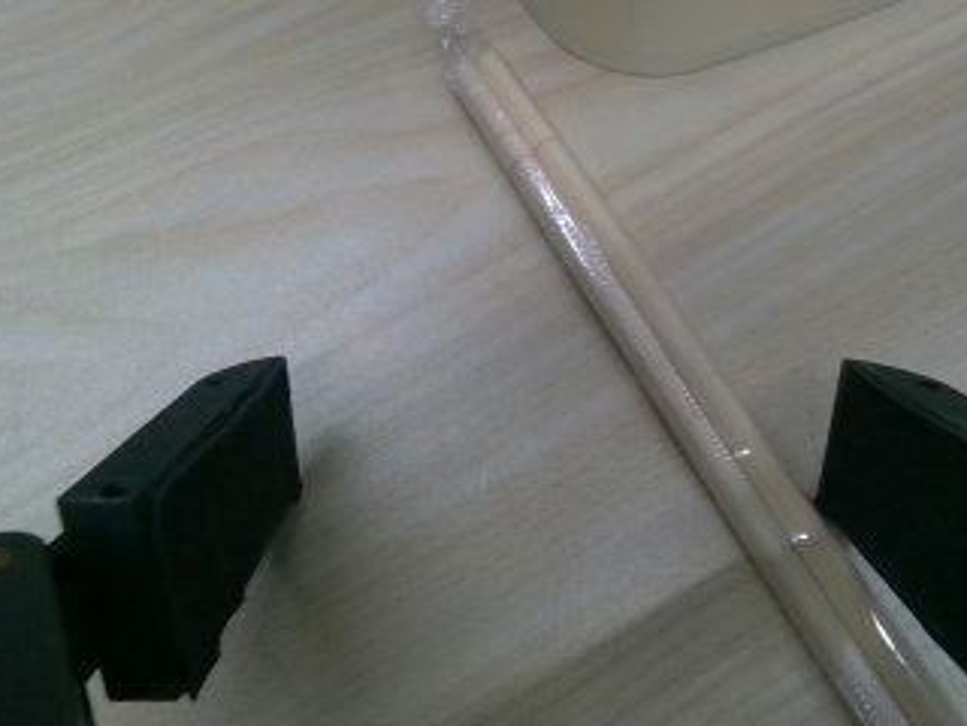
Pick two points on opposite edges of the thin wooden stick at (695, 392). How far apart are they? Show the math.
Real span ≈ 1.1 cm
Edge pixels: (665, 413), (720, 375)
Span in pixels = √((720 - 665)² + (413 - 375)²) = 67 px
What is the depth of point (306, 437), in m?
0.107
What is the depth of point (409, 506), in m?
0.103
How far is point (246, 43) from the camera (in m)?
0.138
